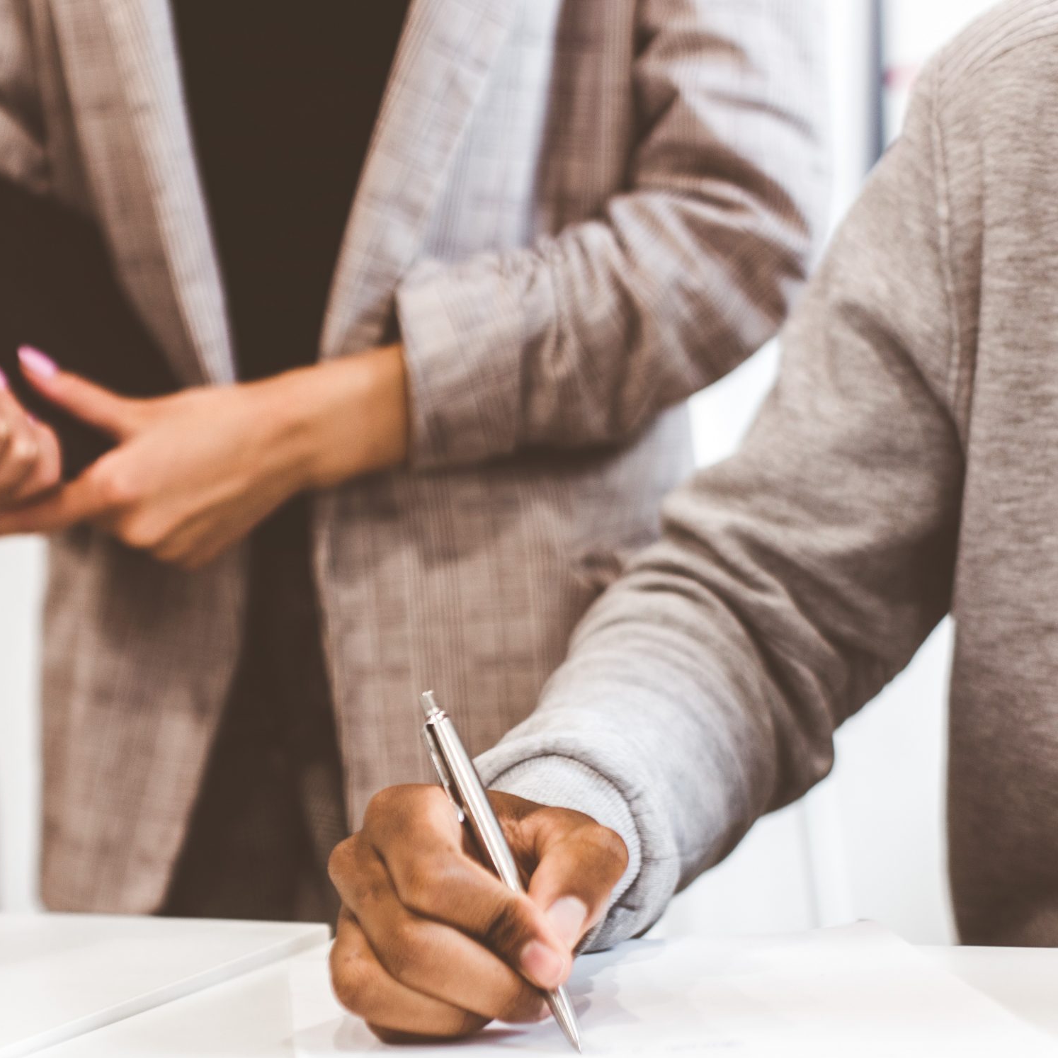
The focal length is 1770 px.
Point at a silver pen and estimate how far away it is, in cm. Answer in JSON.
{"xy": [481, 827], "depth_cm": 65.8}
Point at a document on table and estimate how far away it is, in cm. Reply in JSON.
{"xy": [700, 1048], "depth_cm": 61.4}
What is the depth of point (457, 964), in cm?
62.2
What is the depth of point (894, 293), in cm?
95.8
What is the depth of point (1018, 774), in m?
0.92
